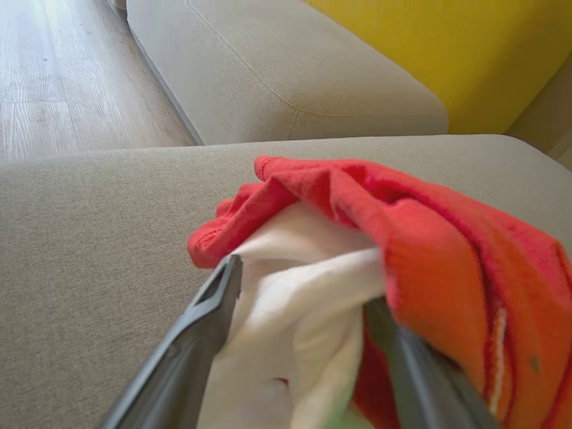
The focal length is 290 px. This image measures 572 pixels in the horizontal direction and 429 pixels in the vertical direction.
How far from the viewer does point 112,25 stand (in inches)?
55.99

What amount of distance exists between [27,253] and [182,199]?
0.108m

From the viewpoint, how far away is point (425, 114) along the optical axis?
64.2cm

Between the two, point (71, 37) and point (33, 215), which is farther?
point (71, 37)

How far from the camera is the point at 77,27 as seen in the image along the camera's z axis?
1.324 m

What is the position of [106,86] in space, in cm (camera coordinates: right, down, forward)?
(-62.1, -44.2, 103.6)

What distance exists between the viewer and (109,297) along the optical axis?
180mm

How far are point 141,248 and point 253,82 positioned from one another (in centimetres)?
43.1

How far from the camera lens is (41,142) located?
781 mm

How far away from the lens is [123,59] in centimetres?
121.3

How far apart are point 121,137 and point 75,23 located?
0.964 metres

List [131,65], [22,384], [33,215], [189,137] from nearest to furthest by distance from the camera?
[22,384]
[33,215]
[189,137]
[131,65]

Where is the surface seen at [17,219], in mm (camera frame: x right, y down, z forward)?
(-195, 4, 217)

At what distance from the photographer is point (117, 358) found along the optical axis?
156 mm

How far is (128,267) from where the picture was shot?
19.6cm

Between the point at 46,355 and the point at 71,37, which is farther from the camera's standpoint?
the point at 71,37

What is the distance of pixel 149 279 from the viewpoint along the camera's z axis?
0.191 m

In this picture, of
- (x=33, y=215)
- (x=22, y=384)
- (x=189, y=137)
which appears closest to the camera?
(x=22, y=384)

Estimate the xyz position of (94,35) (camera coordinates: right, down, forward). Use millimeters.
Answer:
(-848, -793, 1312)

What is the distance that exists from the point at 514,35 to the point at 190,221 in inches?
32.31

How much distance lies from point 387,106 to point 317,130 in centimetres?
18.2

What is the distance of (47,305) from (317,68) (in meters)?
0.579

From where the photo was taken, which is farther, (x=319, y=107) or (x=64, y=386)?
(x=319, y=107)
